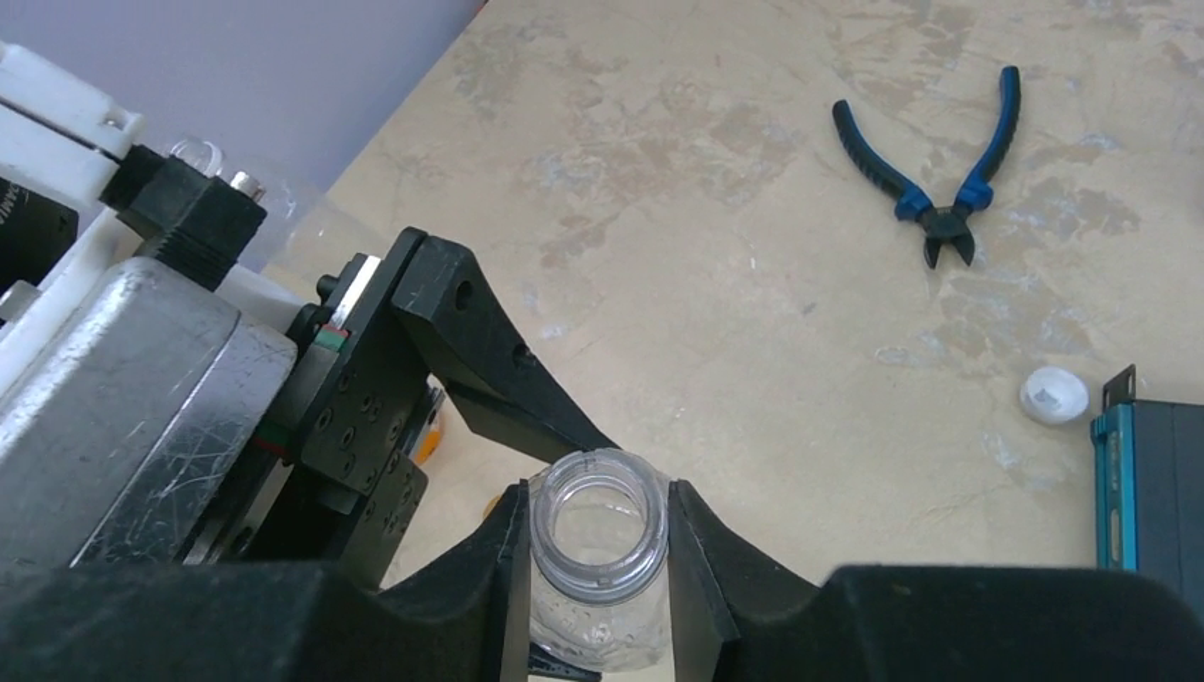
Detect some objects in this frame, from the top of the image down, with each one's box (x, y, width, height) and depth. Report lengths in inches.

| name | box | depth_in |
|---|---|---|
| blue pliers | [832, 65, 189, 204] | 15.2 |
| white bottle cap | [1019, 367, 70, 58] | 13.5 |

